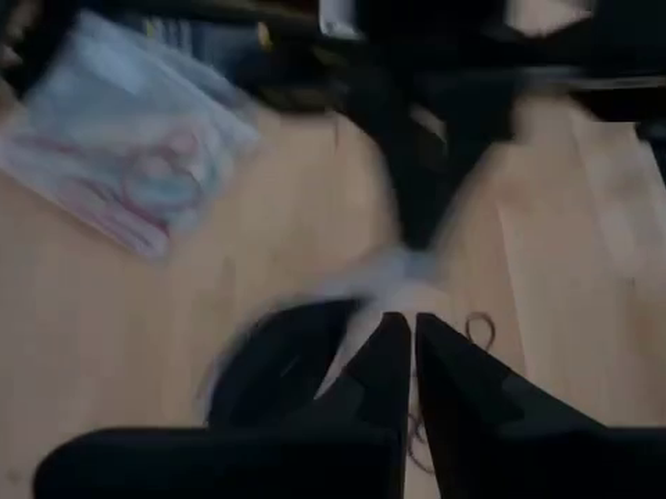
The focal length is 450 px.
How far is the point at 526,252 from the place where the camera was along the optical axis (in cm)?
44.1

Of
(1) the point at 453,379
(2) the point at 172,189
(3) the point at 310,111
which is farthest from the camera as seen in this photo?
(2) the point at 172,189

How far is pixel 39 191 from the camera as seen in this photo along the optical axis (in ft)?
1.20

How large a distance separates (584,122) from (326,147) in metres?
0.34

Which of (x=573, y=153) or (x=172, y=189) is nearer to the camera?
(x=172, y=189)

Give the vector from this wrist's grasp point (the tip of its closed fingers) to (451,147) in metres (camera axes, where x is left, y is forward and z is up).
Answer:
(-0.027, 0.064, 0.060)

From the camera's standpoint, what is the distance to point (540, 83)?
0.16 m

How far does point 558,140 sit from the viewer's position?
516 millimetres

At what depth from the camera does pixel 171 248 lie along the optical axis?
374 mm

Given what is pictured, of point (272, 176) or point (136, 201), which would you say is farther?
point (272, 176)

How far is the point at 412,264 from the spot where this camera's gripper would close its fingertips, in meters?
0.08

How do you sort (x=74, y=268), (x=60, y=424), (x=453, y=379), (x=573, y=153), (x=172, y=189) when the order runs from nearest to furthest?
(x=453, y=379), (x=60, y=424), (x=74, y=268), (x=172, y=189), (x=573, y=153)

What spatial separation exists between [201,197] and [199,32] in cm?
17.6

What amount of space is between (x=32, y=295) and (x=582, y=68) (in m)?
0.37

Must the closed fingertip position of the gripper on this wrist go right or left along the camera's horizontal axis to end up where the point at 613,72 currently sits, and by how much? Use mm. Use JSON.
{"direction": "right", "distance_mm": 79}

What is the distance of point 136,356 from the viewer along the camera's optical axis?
0.34 metres

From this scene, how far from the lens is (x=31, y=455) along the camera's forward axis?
11.89 inches

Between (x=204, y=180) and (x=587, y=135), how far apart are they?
453 mm

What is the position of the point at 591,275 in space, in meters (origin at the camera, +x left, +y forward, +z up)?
(-0.270, 0.445, -0.027)

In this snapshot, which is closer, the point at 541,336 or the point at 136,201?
the point at 136,201

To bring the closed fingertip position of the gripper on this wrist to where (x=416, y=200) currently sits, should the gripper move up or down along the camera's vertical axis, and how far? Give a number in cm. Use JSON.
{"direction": "up", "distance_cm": 4.0}

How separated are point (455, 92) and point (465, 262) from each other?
0.28m

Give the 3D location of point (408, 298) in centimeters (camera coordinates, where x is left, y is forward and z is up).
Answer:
(-6.8, 39.5, -4.4)

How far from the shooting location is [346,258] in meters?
0.40

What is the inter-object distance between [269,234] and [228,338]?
9.6 centimetres

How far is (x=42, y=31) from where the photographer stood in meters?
0.41

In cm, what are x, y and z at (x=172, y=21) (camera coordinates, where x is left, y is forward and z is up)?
(15.4, 44.8, 22.1)
